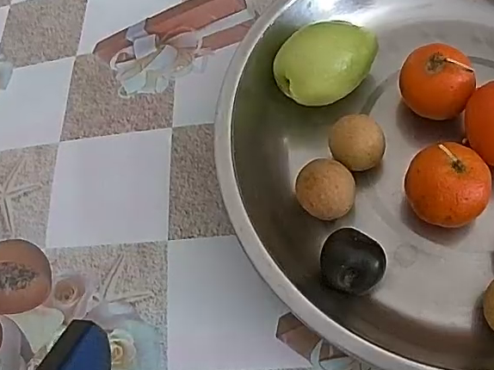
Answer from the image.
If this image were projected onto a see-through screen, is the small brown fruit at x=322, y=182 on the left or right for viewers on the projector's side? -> Right.
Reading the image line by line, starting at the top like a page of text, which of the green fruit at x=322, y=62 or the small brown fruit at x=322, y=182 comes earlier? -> The green fruit.
